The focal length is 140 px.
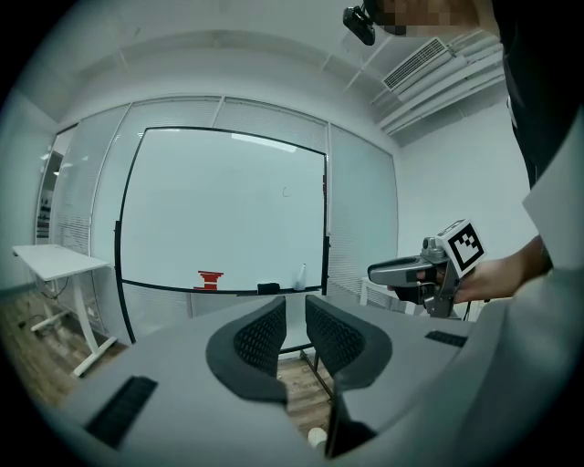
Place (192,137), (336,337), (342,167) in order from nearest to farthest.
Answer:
(336,337)
(192,137)
(342,167)

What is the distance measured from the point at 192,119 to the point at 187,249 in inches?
45.83

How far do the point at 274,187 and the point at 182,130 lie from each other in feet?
2.210

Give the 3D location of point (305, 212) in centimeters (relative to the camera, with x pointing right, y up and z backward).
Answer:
(7.2, 11.1, -81.7)

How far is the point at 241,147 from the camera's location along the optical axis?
27.48 inches

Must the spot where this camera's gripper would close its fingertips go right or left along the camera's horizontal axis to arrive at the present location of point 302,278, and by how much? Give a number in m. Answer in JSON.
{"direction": "right", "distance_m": 0.046}

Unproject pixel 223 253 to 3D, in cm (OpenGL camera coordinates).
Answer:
(-36.0, -11.2, -66.0)

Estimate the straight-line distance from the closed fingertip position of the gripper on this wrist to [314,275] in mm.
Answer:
761

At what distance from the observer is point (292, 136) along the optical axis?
112.2 centimetres

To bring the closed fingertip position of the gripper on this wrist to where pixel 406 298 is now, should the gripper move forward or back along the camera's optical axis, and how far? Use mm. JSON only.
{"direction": "forward", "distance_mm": 97}

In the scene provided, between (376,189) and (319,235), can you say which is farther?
(376,189)

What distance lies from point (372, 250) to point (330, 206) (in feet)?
2.292

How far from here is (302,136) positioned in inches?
45.35

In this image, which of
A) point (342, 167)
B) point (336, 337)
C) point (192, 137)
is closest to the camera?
point (336, 337)

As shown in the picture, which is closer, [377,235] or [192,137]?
[192,137]

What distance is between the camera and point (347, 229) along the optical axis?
125.8 centimetres

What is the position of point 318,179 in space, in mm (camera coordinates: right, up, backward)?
(161, 340, -855)

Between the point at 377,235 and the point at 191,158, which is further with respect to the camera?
the point at 377,235

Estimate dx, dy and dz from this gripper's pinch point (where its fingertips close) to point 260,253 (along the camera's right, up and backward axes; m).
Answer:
(-0.184, -0.064, -0.615)

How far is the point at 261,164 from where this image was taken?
73.5 cm

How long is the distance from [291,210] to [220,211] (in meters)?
0.389

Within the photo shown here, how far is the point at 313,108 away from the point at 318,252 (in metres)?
1.499

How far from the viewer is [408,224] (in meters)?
1.474

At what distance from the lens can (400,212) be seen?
1.535 m

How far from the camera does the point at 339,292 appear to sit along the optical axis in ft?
4.028

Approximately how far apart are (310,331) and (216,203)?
0.728 meters

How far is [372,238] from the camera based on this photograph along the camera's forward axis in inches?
53.93
